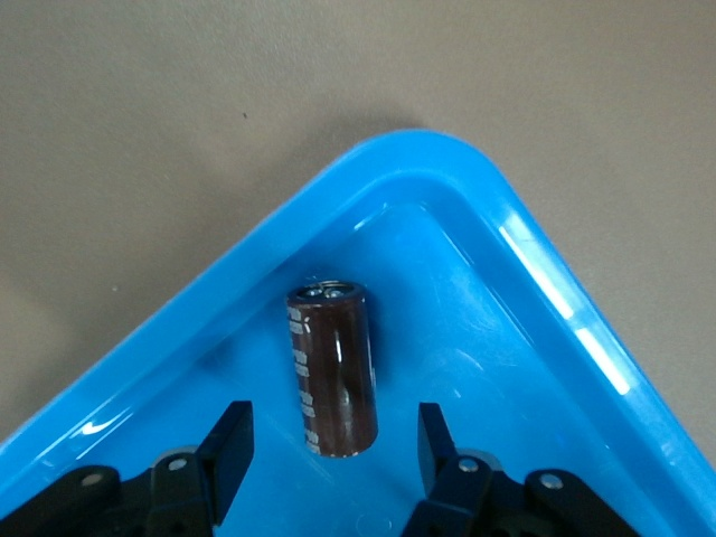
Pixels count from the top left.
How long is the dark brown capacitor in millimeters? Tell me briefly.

Best guess, 65 millimeters.

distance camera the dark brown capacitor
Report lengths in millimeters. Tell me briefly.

I'd say 152 millimeters.

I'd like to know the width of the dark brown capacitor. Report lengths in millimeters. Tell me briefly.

About 28 millimeters across.

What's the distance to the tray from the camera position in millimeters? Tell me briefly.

The depth is 132 millimeters.

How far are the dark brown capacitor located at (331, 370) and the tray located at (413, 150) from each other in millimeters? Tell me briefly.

Just about 79 millimeters.

